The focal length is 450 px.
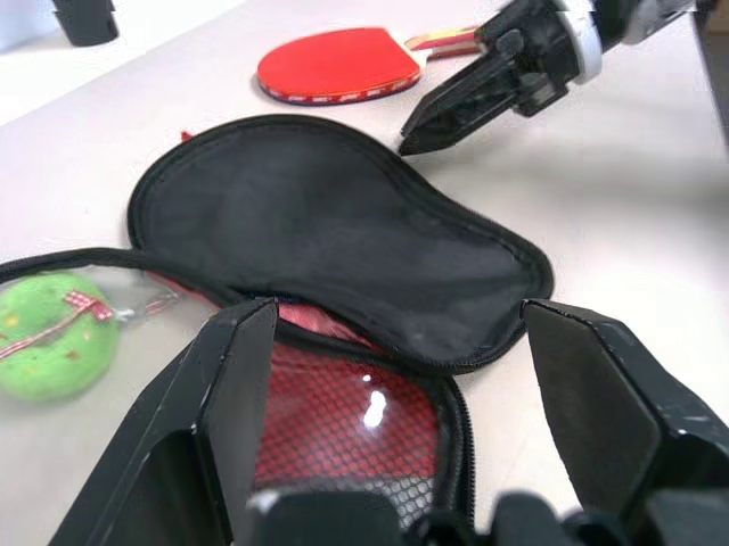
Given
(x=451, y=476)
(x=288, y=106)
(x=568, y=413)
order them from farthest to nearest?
(x=288, y=106) → (x=451, y=476) → (x=568, y=413)

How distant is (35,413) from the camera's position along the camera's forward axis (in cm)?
18.7

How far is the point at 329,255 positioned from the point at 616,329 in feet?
0.630

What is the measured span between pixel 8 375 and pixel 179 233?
11.1 cm

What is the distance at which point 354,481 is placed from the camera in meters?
0.168

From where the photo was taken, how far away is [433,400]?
18.9 centimetres

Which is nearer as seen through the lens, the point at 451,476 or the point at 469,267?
the point at 451,476

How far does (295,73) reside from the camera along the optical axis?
422 millimetres

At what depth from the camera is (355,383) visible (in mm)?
195

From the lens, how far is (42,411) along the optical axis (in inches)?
7.38

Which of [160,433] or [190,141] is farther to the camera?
[190,141]

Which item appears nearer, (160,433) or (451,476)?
(160,433)

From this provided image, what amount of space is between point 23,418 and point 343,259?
16.3 centimetres

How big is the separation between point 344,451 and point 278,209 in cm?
16.0

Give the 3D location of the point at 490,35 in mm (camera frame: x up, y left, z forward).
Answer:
(142, -73, 261)

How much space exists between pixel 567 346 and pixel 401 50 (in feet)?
1.421

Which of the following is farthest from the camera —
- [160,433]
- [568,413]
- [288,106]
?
[288,106]

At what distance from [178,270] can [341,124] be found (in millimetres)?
174

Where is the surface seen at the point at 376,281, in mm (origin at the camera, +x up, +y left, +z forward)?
(-3, -6, 240)

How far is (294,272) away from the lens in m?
0.243

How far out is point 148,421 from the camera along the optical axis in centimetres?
6.1

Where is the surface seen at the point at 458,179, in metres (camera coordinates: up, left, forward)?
(0.069, -0.066, 0.317)

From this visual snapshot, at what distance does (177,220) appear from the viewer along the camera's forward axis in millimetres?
274
